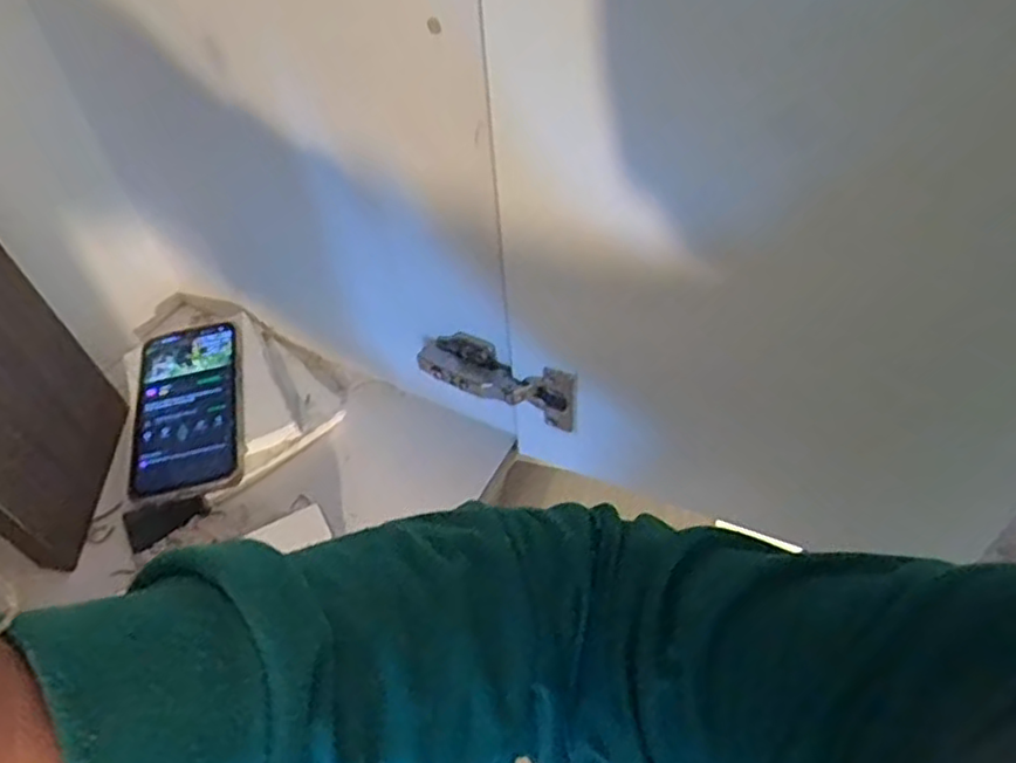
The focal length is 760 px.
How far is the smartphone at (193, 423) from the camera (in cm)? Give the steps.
Edges: (186, 328), (185, 496)
Real span across the view ~ 13.2 cm
Span in pixels = sqrt((186 - 185)**2 + (496 - 328)**2) = 168 px
Distance from the camera = focal length * real span / span in pixels = 760 * 13.2 / 168 = 59.7 cm
